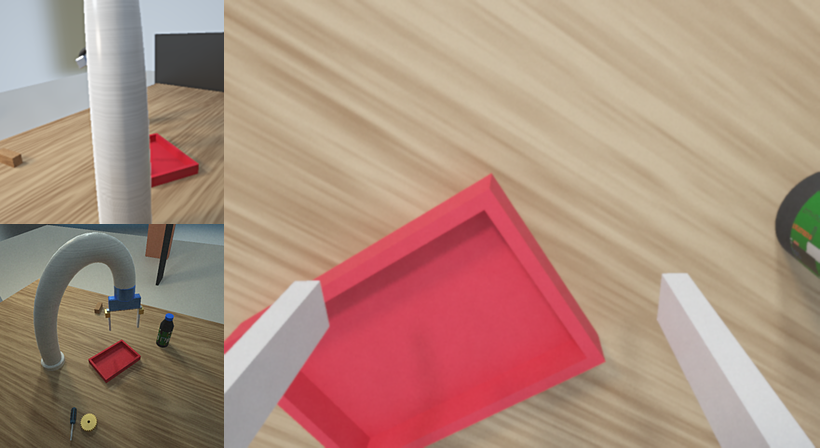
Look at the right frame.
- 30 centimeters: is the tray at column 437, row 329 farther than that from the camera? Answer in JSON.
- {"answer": false}
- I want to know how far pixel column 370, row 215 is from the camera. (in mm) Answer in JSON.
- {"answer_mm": 230}
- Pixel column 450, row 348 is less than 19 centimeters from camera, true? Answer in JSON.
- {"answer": false}
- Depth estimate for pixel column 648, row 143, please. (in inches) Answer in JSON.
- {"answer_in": 8.6}
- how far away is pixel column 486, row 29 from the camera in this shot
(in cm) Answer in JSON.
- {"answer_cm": 19.6}
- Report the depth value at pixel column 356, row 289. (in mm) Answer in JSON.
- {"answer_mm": 244}
